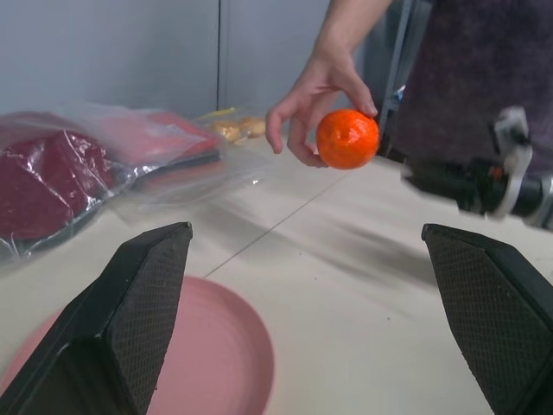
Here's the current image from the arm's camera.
greater camera distance (the spot at (143, 271), the spot at (492, 99)) ... The spot at (492, 99).
greater camera distance (the spot at (437, 194), the spot at (167, 165)) ... The spot at (167, 165).
greater camera distance (the spot at (447, 282), the spot at (225, 311)) ... The spot at (225, 311).
